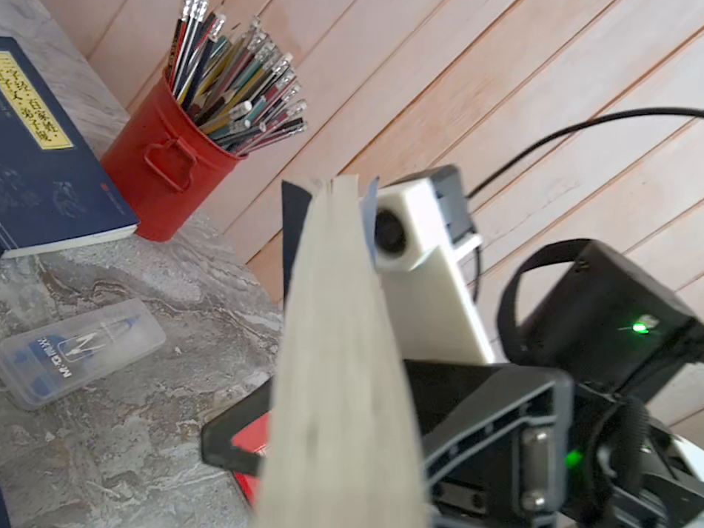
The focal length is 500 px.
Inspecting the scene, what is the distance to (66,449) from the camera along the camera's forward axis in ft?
0.93

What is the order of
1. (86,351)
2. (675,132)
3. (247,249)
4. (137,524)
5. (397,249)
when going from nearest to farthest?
(397,249), (137,524), (86,351), (675,132), (247,249)

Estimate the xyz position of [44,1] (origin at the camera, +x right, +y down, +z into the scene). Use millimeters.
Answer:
(-389, -302, 662)

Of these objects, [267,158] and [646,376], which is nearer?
[646,376]

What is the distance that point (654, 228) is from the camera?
594 millimetres

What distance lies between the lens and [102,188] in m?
0.44

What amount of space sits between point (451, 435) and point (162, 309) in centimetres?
34.9

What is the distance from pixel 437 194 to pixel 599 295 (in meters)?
0.10

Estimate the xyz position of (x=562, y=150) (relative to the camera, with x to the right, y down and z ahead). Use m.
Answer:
(0.235, -0.113, 0.597)

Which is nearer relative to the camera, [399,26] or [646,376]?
[646,376]

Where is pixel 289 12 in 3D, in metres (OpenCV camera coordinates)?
(-0.074, -0.264, 0.621)

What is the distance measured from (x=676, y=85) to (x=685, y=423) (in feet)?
1.22

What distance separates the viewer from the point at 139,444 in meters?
0.33

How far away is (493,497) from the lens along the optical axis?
0.558 feet

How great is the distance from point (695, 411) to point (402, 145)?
477 millimetres

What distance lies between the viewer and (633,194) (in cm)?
59.1

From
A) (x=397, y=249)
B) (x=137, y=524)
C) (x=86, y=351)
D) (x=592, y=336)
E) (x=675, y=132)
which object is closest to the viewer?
(x=397, y=249)

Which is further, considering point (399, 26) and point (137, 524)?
point (399, 26)

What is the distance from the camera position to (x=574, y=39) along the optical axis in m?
0.57

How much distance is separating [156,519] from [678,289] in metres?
0.60

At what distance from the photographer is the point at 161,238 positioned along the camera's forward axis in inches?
19.20

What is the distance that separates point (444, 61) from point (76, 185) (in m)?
0.41

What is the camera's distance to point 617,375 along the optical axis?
25.5 cm
